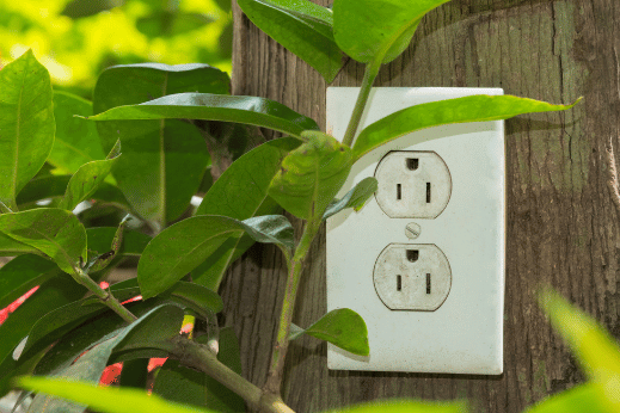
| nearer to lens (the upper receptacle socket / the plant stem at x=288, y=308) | plant stem |
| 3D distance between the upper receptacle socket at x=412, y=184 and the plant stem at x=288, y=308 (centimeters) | 9 |
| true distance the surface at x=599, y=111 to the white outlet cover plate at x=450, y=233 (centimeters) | 8 |
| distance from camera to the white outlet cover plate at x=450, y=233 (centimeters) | 36 |
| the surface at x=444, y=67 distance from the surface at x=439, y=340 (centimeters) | 12 |
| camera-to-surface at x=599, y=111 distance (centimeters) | 35 |
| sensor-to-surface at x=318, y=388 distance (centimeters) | 38 |
